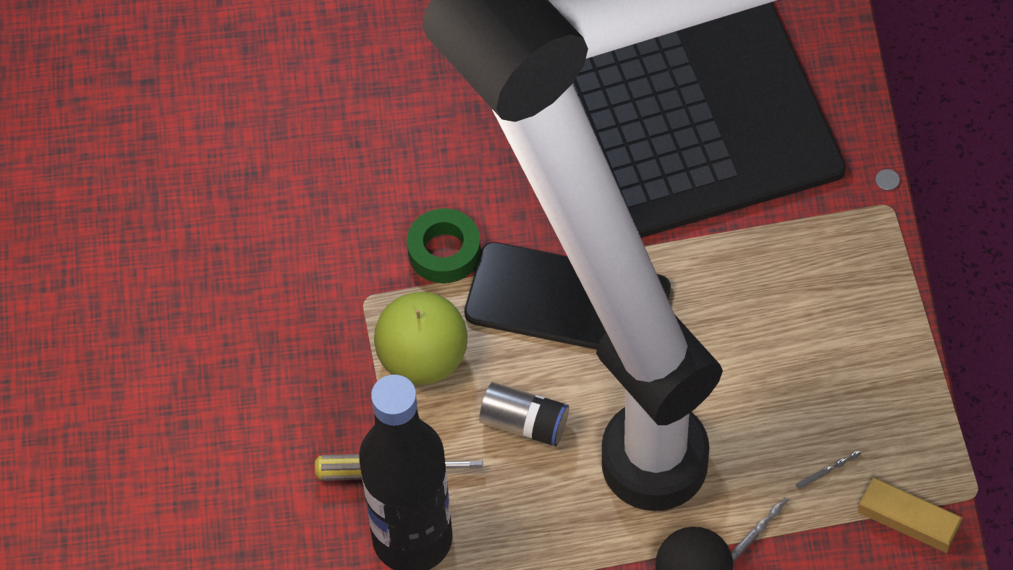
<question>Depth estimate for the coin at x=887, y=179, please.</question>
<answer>2.2 m</answer>
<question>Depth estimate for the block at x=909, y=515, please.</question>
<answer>2.1 m</answer>
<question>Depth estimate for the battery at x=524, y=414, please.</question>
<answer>2.1 m</answer>
